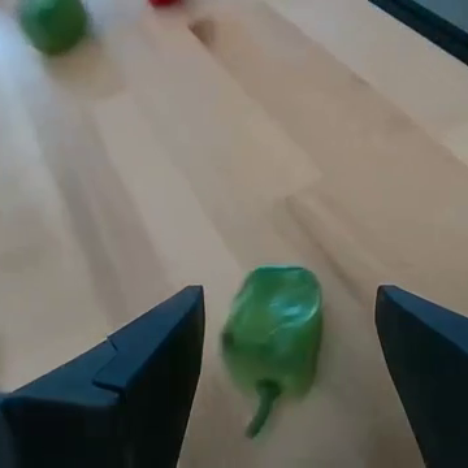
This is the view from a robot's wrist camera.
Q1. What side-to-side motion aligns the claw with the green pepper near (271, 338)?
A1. left: 6 millimeters

